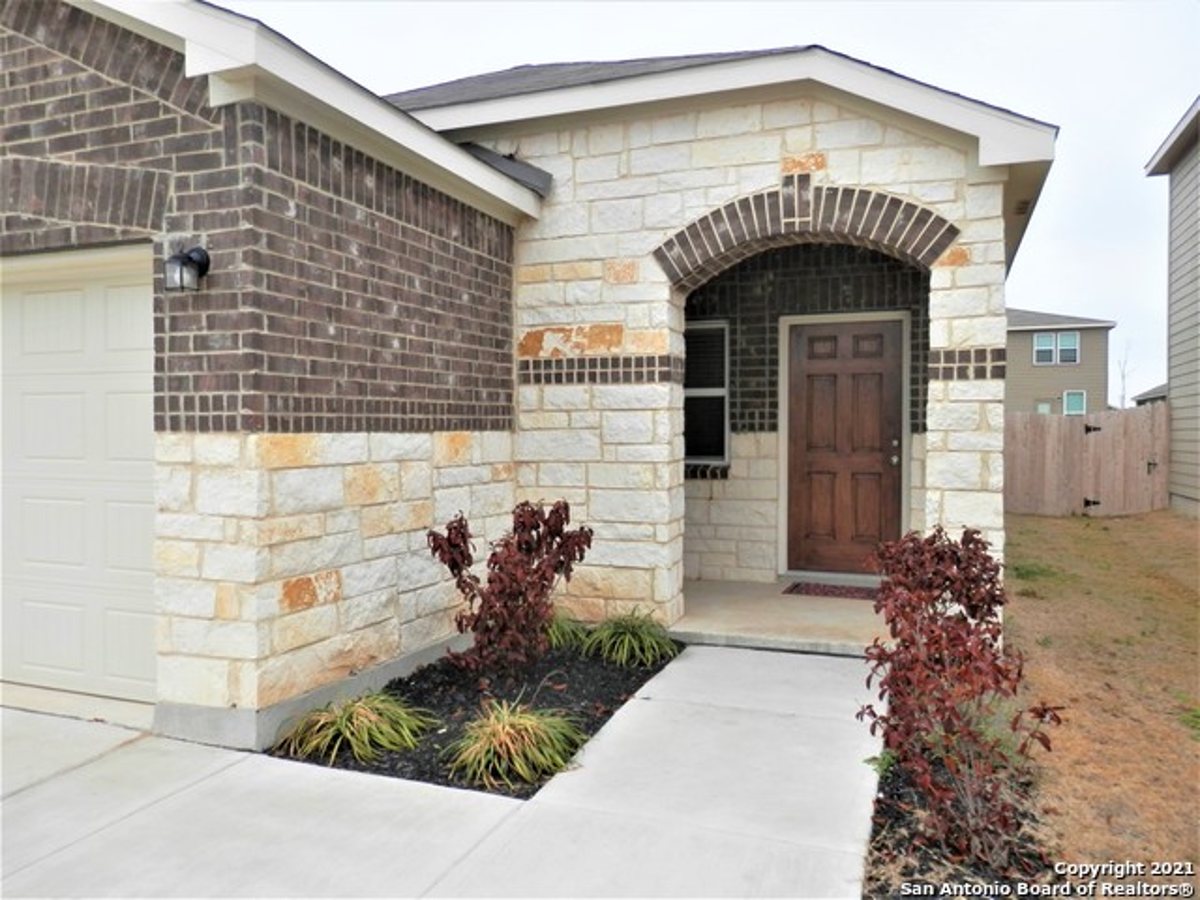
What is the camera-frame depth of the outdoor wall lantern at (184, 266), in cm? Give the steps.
Opposite edges: (163, 267), (210, 267)
True size across the view ≈ 21.0 cm
Apparent size = 210 - 163 = 47 px
Focal length ≈ 850 px
Distance = focal length * true size / apparent size = 850 * 21.0 / 47 = 379.8 cm
